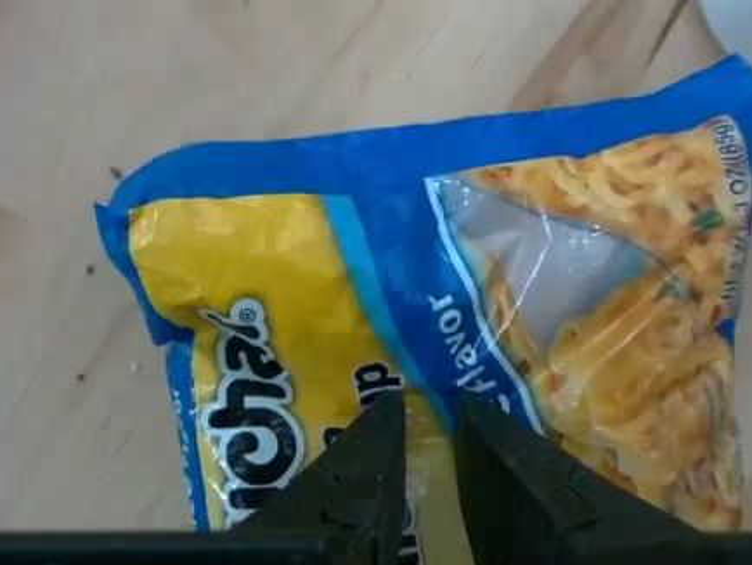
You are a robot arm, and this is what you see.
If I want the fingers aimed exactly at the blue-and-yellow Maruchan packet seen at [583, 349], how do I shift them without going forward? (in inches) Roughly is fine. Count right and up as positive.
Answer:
1, 1
